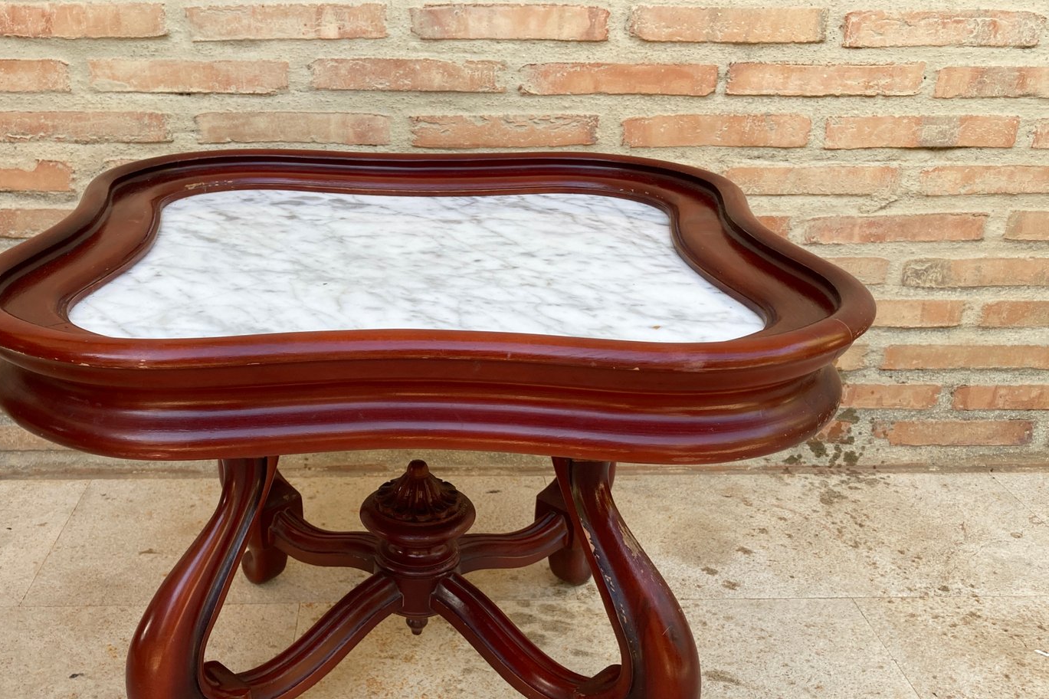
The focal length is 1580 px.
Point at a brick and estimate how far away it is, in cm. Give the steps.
Pixel: (824, 80)
Opposite edges: (726, 80), (924, 75)
Span in pixels = √((924 - 726)² + (80 - 75)²) = 198 px
Physical span ≈ 23.0 cm
Distance from the camera = focal length × physical span / span in pixels = 1580 × 23.0 / 198 = 183.5 cm
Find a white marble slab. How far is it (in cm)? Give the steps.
Pixel: (413, 269)
Opposite edges: (90, 293), (761, 318)
Span in pixels = √((761 - 90)² + (318 - 293)²) = 671 px
Physical span ≈ 56.8 cm
Distance from the camera = focal length × physical span / span in pixels = 1580 × 56.8 / 671 = 133.7 cm
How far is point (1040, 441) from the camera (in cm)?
207.0
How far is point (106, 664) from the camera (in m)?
1.635
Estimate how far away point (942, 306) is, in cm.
195.9
